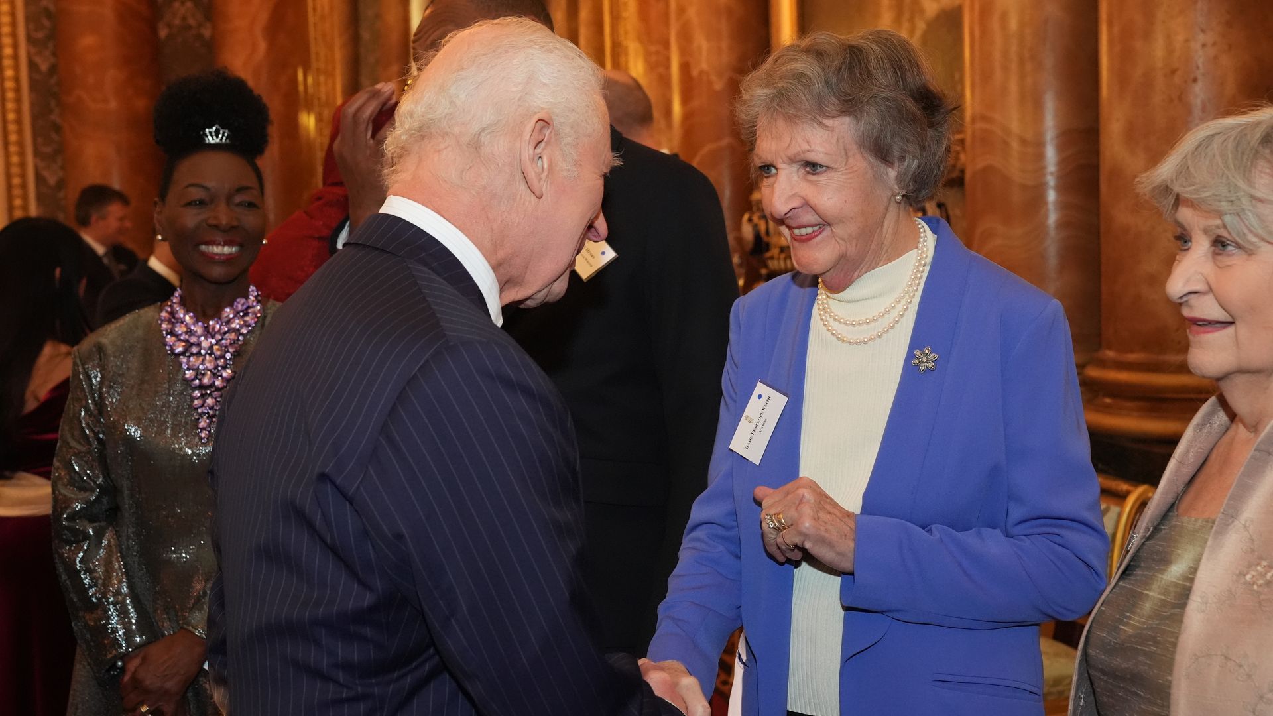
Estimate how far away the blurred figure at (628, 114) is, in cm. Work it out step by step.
Opposite edges: (604, 70), (659, 149)
True size ≈ 43.3 cm
Apparent size = √((659 − 604)² + (149 − 70)²) = 96 px
Focal length ≈ 1130 px
Distance = focal length × true size ÷ apparent size = 1130 × 43.3 ÷ 96 = 509.7 cm
